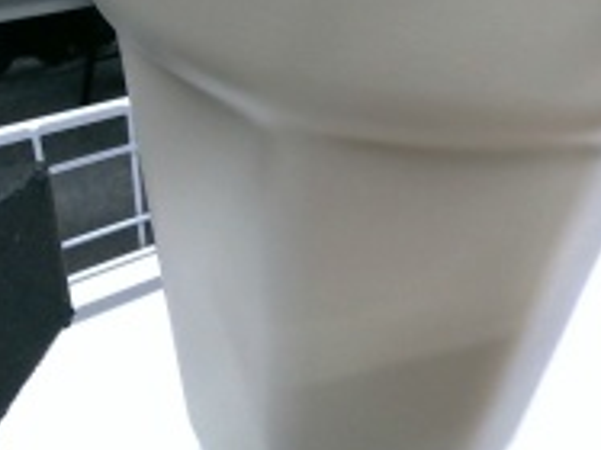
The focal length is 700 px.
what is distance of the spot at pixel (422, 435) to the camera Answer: 11.1 centimetres
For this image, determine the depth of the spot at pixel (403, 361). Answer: 9.7 centimetres
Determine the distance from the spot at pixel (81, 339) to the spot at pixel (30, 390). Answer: 1.8 centimetres
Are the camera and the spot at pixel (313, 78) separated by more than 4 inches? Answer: no
